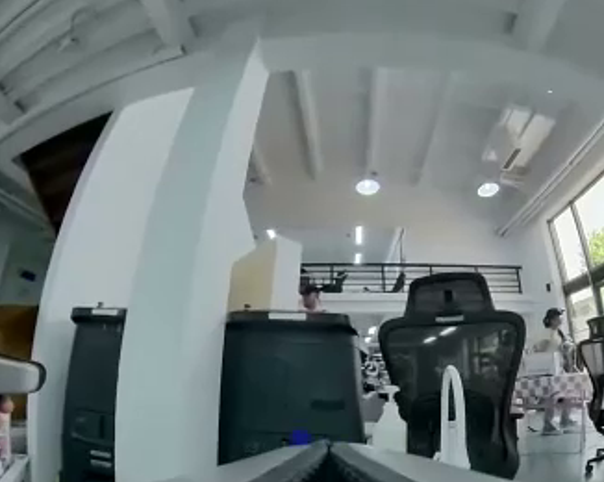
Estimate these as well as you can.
> What distance is pixel (143, 188) from the camera at?
A: 1.9 m
B: 3.1 m
A
> Given pixel (239, 269) and pixel (347, 293), return the one closer to the camera.
A: pixel (239, 269)
B: pixel (347, 293)
A
> What's the camera's distance to pixel (377, 260)?
A: 6.9 m
B: 4.8 m
A
> Distance of pixel (99, 210) from the lens?
A: 2.6 m
B: 1.5 m
B
> Work out how far pixel (504, 202) is from the camera's viewpoint.
A: 6.4 m
B: 16.3 m
C: 10.2 m
D: 26.1 m
A
> camera to pixel (569, 173) distance pls
A: 1.4 m
B: 2.5 m
C: 4.3 m
C
